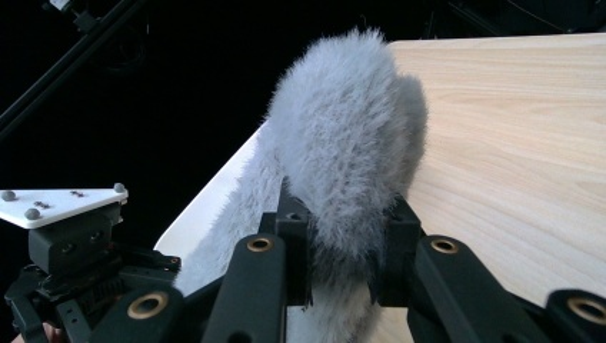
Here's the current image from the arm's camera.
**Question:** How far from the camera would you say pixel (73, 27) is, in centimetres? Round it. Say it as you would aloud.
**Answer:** Seventy-nine centimetres

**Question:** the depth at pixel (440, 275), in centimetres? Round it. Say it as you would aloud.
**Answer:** Six centimetres

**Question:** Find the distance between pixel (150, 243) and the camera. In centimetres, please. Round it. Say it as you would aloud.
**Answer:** One hundred six centimetres

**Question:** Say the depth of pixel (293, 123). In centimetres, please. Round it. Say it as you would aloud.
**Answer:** Ten centimetres

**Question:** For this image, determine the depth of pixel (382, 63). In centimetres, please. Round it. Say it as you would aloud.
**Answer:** Nine centimetres

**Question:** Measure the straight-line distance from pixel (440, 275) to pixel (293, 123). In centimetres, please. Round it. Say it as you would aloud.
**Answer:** Six centimetres

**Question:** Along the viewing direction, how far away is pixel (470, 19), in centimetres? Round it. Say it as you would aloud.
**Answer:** One hundred twenty centimetres

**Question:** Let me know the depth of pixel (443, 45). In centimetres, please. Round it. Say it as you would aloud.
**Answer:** Forty-eight centimetres

